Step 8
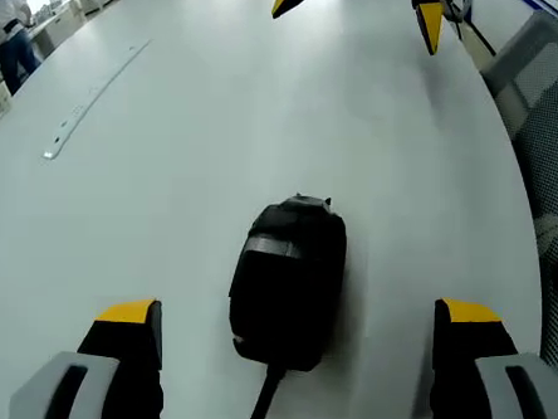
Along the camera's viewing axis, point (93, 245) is 8.8 inches out.
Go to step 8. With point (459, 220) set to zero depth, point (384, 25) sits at 6.4 inches.
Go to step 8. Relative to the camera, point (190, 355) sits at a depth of 6.8 inches.
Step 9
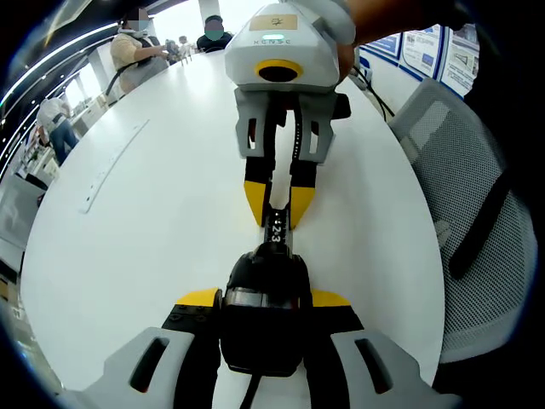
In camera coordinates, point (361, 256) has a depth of 6.7 inches.
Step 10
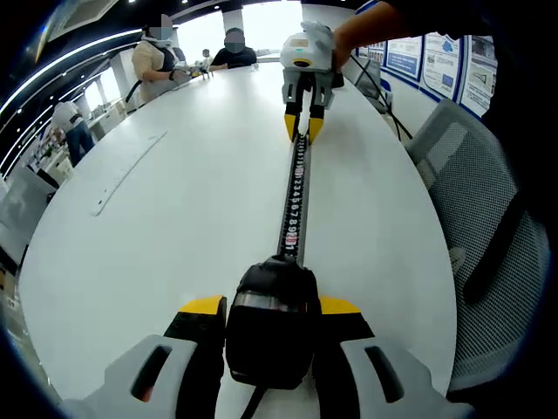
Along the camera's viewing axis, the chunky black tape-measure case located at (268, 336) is 2.8 inches out.
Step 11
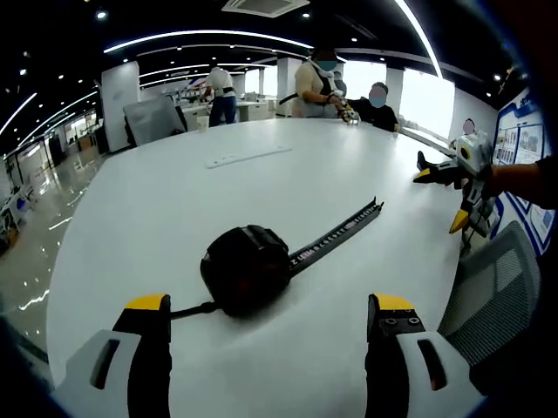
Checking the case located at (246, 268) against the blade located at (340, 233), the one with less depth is the case.
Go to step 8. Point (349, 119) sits 10.0 inches from the camera.
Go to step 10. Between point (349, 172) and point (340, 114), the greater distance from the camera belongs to point (340, 114).
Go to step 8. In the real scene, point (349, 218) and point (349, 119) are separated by 4.3 inches, point to point.
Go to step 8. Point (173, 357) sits 6.8 inches from the camera.
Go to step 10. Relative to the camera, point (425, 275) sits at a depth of 6.0 inches.
